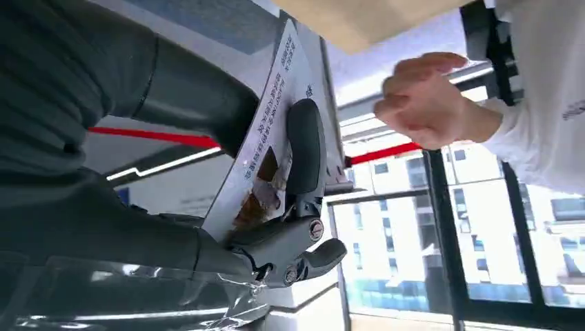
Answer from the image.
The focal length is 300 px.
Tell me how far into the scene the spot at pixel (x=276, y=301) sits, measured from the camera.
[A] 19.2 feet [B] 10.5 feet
[B] 10.5 feet

